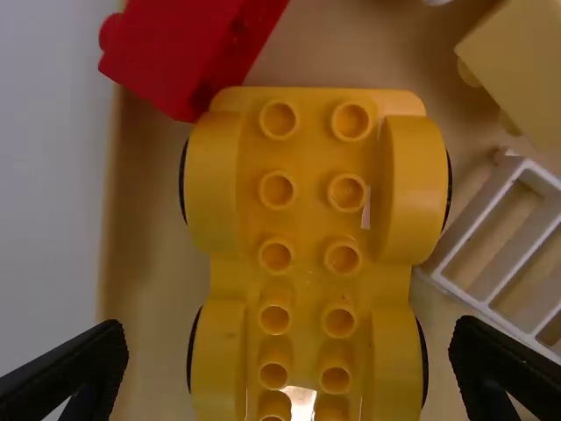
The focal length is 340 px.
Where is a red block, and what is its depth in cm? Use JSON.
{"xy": [188, 53], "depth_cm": 7.0}
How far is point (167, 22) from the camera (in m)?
0.07
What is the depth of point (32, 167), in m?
0.11
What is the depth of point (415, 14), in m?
0.09
